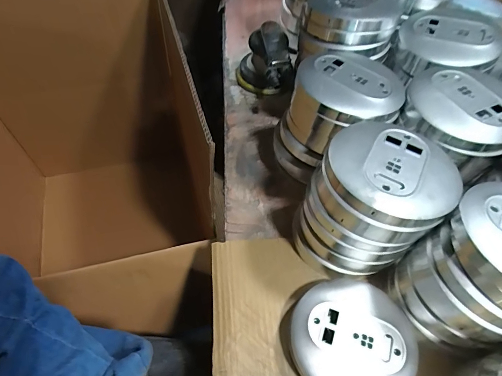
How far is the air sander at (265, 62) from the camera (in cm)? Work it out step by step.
Endpoints: (266, 21), (266, 95)
True size ≈ 13.4 cm
Size in the image = 95 - 21 = 74 px
Focal length ≈ 330 px
Distance = focal length × true size / size in the image = 330 × 13.4 / 74 = 59.8 cm
